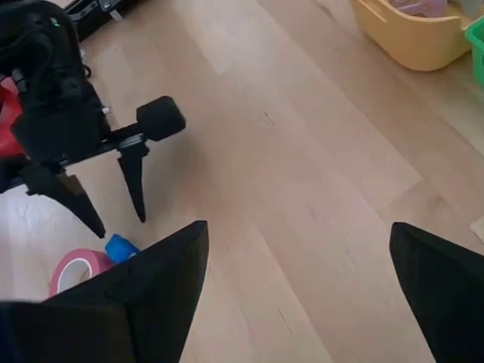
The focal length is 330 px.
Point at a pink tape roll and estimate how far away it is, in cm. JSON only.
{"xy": [84, 261], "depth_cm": 32.6}
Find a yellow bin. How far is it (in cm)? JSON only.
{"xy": [425, 41], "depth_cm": 25.9}
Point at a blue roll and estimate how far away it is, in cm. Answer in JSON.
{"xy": [122, 250], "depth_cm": 31.9}
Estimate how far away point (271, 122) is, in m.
0.340
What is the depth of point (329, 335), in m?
0.250
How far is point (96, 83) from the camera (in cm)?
46.8
